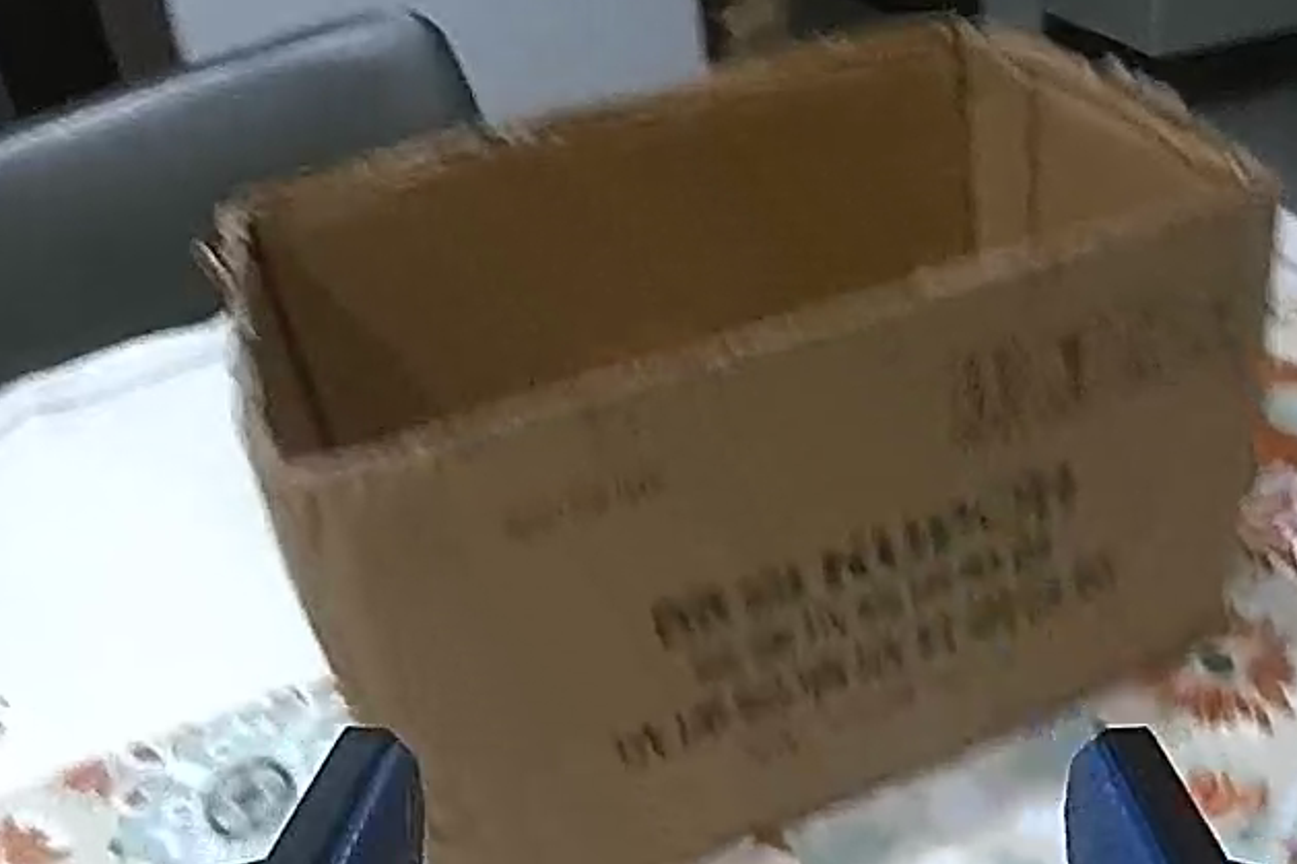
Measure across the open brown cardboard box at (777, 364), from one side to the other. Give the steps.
True size ~ 20.4 cm
Edges: (676, 87), (925, 769)
Size in the image = sqrt((925 - 676)**2 + (769 - 87)**2) = 726 px
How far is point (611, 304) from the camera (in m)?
0.386
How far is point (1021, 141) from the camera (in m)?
0.373
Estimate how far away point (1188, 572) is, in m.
0.329
